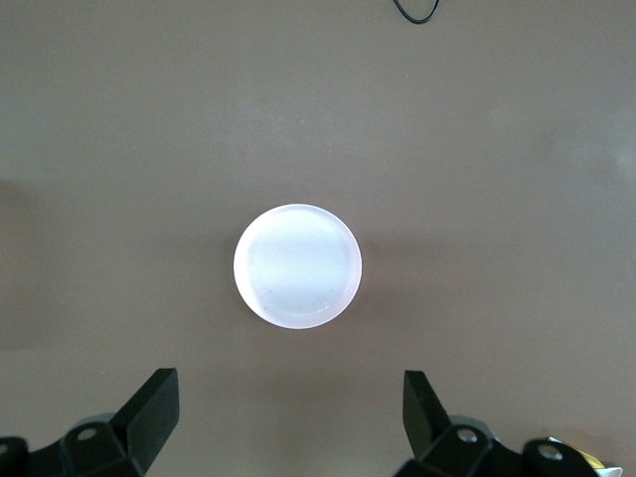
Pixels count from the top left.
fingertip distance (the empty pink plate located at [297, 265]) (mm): 405
